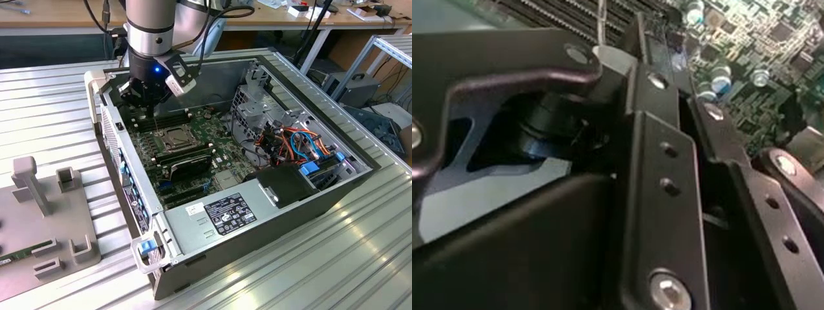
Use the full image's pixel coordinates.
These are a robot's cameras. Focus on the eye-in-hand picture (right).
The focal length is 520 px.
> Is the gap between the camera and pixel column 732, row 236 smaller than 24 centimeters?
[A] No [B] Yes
[B] Yes
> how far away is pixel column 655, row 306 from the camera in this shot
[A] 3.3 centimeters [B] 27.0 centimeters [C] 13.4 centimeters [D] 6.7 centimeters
[D] 6.7 centimeters
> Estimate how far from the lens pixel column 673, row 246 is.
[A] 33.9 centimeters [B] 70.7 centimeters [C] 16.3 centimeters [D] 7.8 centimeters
[D] 7.8 centimeters
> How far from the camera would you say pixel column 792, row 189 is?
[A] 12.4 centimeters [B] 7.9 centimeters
[A] 12.4 centimeters
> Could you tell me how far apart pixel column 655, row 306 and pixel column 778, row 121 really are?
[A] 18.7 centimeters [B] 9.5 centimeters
[A] 18.7 centimeters
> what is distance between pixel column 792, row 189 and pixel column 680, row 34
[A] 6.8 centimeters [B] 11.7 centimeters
[A] 6.8 centimeters
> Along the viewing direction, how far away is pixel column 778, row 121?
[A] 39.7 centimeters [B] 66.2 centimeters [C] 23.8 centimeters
[C] 23.8 centimeters
